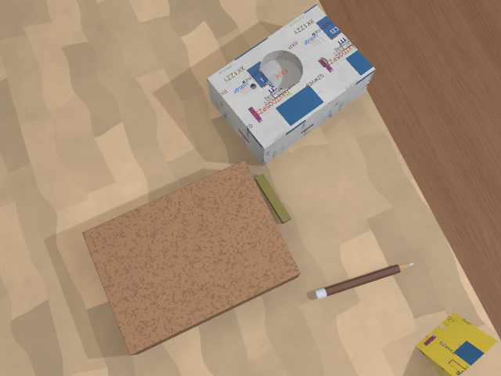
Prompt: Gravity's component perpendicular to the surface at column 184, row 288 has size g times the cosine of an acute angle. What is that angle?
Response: 0 deg

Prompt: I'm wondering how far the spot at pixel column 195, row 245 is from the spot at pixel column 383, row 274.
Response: 226 millimeters

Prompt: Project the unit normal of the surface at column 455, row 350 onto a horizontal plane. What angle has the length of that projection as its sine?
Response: 49 deg

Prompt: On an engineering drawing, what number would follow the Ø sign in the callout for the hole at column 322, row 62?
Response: 13 millimeters

